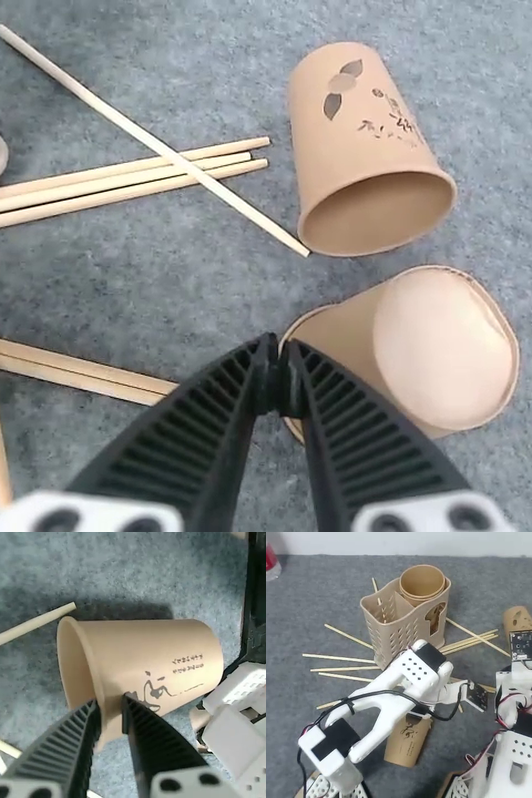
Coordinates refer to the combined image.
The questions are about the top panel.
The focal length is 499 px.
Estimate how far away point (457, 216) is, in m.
0.289
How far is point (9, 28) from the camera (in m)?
0.257
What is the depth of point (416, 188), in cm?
24.8
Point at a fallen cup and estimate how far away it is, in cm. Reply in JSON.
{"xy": [430, 350], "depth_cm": 15.9}
